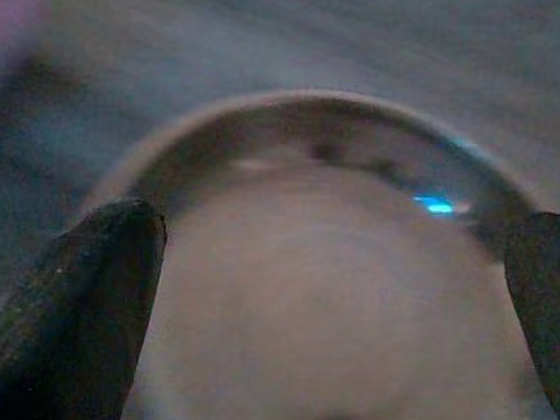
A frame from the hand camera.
Work out how far the steel plate located at 325,323 is from the spot at 174,138. In m, please. Roughly is fine. Format: JSON
Answer:
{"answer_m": 0.09}
Work out how far the spot at 39,190 is from the spot at 452,389. In m, please. Roughly is fine. Format: JSON
Answer:
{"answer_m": 0.16}
Work out how far the spot at 369,172 is from the spot at 511,58. In m, please. Roughly is fine. Format: JSON
Answer:
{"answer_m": 0.13}
